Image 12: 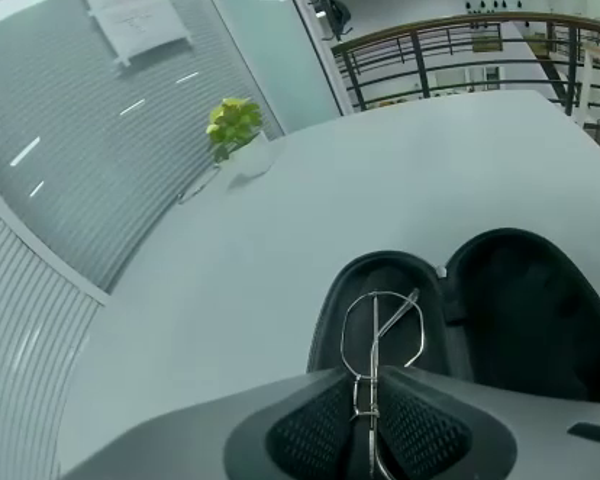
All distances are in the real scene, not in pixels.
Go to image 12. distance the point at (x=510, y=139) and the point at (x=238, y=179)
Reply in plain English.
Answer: The straight-line distance between the point at (x=510, y=139) and the point at (x=238, y=179) is 51 cm.
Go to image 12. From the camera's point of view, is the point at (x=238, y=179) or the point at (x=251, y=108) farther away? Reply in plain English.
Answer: In terms of distance to the camera, between the point at (x=251, y=108) and the point at (x=238, y=179) the larger belongs to the point at (x=238, y=179).
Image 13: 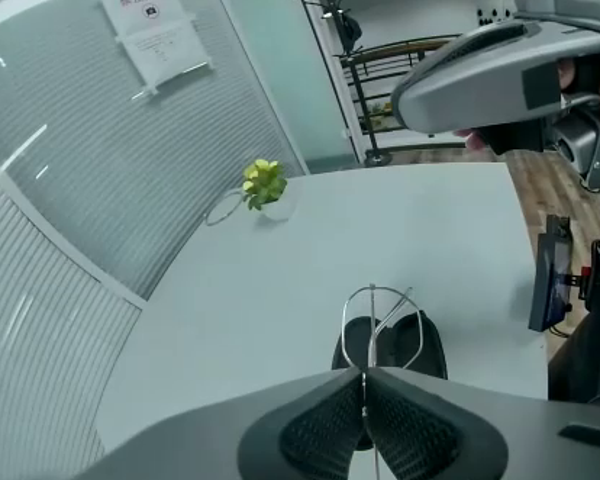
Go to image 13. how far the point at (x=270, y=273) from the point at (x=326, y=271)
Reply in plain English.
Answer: The segment joining the point at (x=270, y=273) and the point at (x=326, y=271) has a length of 13 cm.
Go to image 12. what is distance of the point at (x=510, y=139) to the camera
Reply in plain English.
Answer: The camera depth at the point at (x=510, y=139) is 17 cm.
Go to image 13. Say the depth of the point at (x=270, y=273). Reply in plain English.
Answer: The camera depth at the point at (x=270, y=273) is 47 cm.
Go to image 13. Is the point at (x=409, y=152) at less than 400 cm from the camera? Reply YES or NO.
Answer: YES
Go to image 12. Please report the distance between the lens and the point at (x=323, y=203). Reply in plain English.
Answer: Seen from the camera, the point at (x=323, y=203) lies at a depth of 26 cm.
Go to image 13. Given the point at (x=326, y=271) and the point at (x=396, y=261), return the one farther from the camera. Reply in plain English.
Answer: Looking at the point at (x=326, y=271) and the point at (x=396, y=261), the one further back is the point at (x=326, y=271).
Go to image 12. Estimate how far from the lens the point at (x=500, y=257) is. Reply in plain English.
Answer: The distance from the camera to the point at (x=500, y=257) is 9 cm.
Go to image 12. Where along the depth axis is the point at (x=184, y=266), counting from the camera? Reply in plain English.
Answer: Measured from the camera, the point at (x=184, y=266) is 34 cm away.
